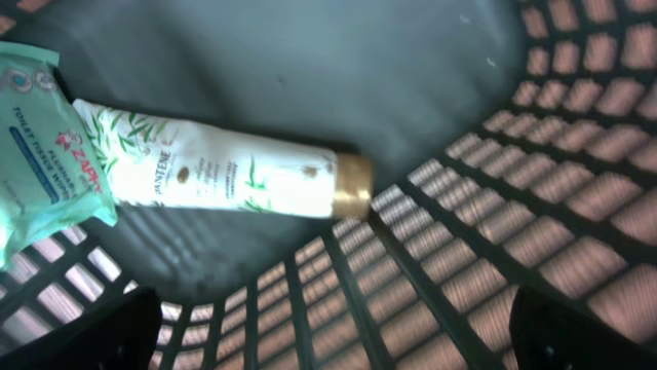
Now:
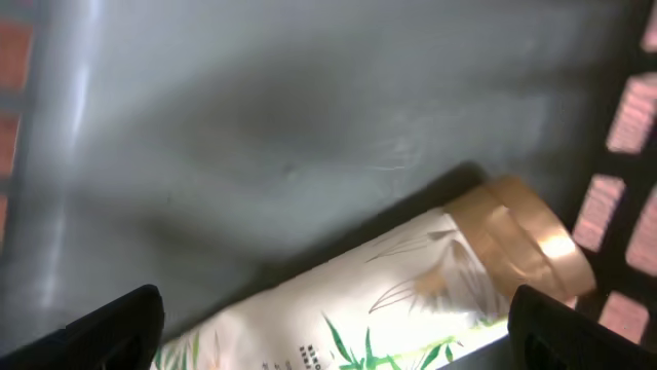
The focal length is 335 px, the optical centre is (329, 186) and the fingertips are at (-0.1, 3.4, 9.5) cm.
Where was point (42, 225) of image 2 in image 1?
out of view
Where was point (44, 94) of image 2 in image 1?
out of view
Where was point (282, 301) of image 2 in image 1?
[231, 138]
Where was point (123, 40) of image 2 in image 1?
out of view
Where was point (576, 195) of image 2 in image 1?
[383, 185]
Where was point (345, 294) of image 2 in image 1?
[269, 154]
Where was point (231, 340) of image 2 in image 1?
[187, 137]
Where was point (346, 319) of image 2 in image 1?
[263, 163]
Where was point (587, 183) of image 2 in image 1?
[390, 185]
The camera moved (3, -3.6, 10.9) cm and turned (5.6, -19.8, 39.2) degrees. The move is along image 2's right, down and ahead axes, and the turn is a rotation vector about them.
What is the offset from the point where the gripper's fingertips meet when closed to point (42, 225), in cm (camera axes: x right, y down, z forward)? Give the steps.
Match in image 1: out of view, so can't triangulate
Estimated depth: about 15.8 cm
Right of the camera: about -13.8 cm
Down from the camera: about 1.9 cm
From the fingertips = (right, down, depth) - fingertips = (-13.8, 1.9, 15.8) - (-0.1, 3.4, 9.5) = (-13.7, -1.5, 6.3) cm
Between the fingers? no
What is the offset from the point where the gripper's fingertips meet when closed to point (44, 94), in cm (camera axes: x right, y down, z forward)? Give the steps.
Match in image 1: out of view, so can't triangulate
Estimated depth: about 14.5 cm
Right of the camera: about -12.5 cm
Down from the camera: about -4.0 cm
From the fingertips = (right, down, depth) - fingertips = (-12.5, -4.0, 14.5) - (-0.1, 3.4, 9.5) = (-12.4, -7.4, 5.0) cm
Between the fingers? no
